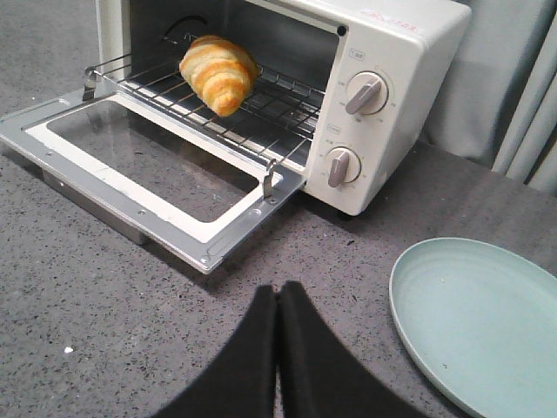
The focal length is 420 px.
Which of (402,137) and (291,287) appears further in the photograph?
(402,137)

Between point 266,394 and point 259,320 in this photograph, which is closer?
point 266,394

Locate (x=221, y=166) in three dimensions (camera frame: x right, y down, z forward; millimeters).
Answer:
(-71, -39, 497)

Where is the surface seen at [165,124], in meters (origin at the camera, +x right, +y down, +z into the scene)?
(-0.130, -0.084, 0.477)

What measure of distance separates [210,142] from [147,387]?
0.261m

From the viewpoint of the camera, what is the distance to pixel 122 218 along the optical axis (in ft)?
1.183

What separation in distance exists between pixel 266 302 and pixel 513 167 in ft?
1.985

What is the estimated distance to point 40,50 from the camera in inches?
25.52

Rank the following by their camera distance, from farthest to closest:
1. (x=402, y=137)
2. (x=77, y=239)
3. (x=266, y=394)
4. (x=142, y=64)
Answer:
(x=142, y=64)
(x=402, y=137)
(x=77, y=239)
(x=266, y=394)

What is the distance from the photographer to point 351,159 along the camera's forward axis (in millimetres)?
396

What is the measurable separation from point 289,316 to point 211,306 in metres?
0.266

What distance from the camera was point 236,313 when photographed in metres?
0.344

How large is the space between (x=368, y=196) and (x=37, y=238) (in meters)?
0.300

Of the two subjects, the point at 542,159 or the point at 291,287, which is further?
the point at 542,159

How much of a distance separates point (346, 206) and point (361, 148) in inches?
2.62

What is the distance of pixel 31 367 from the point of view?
0.282 meters

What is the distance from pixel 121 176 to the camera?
1.314ft

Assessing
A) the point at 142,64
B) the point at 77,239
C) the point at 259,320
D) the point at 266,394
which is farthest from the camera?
the point at 142,64

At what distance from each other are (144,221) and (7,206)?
13.6cm

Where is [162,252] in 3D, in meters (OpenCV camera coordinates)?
(-0.107, 0.047, 0.381)

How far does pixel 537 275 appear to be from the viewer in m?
0.418

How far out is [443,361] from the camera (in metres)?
0.340

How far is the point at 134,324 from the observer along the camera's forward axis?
0.320 m
